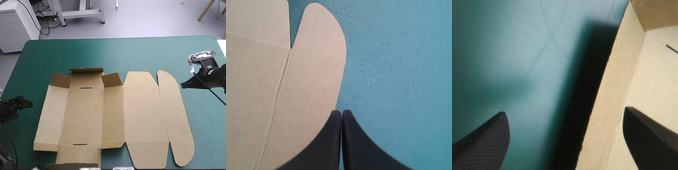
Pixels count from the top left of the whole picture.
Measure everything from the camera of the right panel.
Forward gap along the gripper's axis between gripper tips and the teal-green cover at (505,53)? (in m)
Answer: Around 0.087 metres
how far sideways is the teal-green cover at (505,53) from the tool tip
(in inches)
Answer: 2.5 inches to the left
